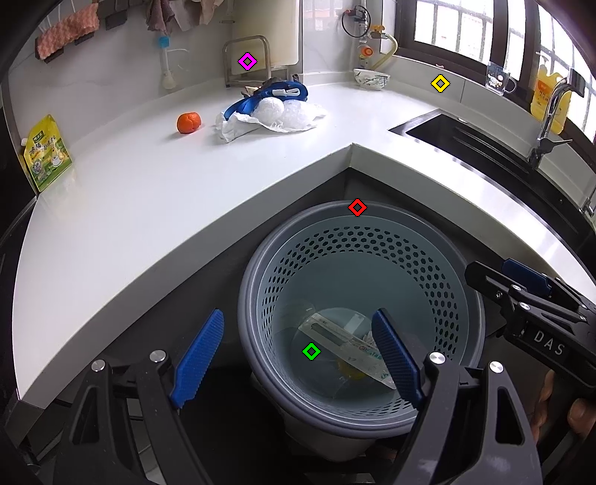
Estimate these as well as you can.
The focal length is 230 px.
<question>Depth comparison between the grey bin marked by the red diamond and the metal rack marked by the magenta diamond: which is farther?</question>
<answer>metal rack</answer>
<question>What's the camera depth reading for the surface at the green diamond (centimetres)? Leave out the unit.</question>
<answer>38.0</answer>
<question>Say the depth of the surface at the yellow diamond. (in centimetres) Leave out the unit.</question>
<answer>47.8</answer>
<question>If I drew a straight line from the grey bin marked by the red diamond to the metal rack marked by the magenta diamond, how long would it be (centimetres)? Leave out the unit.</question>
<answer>56.9</answer>
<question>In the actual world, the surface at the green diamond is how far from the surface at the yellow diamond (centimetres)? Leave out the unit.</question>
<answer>84.5</answer>
